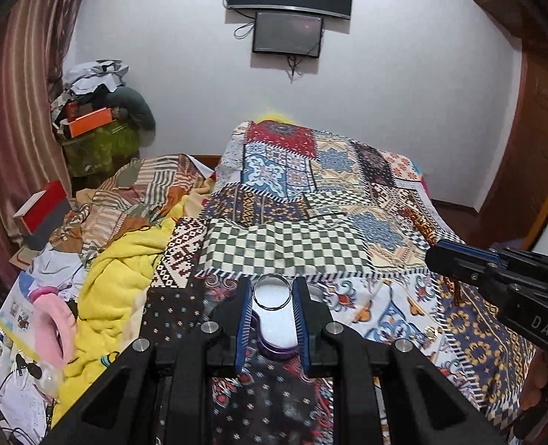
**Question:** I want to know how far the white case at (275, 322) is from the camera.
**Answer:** approximately 23.9 cm

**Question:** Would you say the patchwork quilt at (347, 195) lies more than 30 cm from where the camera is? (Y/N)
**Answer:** Y

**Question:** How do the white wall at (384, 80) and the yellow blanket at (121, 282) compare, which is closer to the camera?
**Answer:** the yellow blanket

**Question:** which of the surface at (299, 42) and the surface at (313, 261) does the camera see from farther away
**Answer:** the surface at (299, 42)

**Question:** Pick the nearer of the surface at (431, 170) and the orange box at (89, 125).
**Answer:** the orange box at (89, 125)

